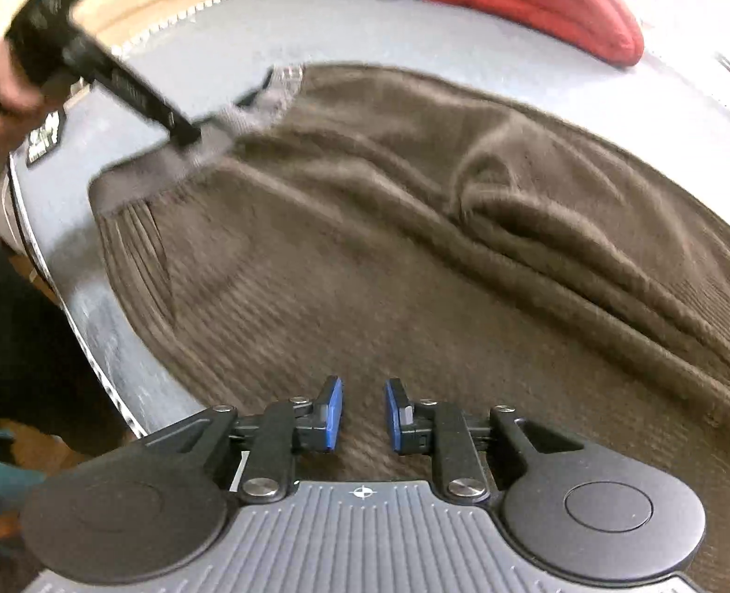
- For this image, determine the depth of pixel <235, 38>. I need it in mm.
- About 544 millimetres
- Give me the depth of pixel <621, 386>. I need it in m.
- About 0.181 metres
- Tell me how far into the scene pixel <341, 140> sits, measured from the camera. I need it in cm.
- About 28.9 centimetres
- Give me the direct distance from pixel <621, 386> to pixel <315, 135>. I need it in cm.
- About 31.9 centimetres
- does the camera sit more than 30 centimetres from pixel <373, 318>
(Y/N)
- N
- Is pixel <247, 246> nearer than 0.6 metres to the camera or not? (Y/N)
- Y
